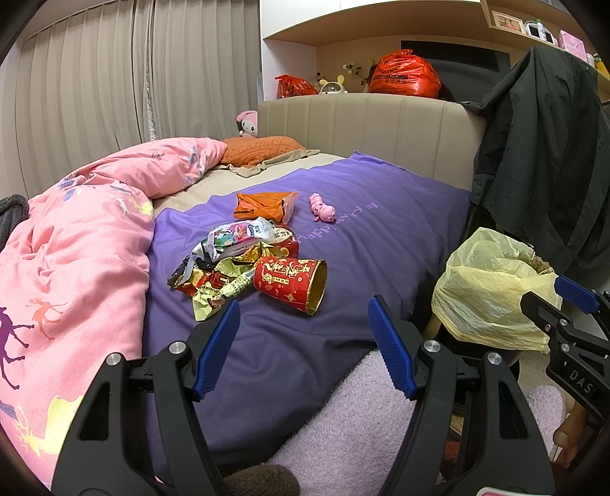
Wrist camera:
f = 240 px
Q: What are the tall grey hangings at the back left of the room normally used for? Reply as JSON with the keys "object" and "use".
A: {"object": "curtains", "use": "covering a window to block light and give privacy"}
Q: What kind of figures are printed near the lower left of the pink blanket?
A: Colourful animal silhouettes
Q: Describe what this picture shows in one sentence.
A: Black gripper jaws with blue pads are in front of a bed in a bedroom, where crumpled wrappers, a red and gold container and a small pink toy lie on a purple sheet beside a rumpled pink blanket.
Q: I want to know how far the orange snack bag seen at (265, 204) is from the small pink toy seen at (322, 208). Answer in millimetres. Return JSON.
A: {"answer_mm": 132}
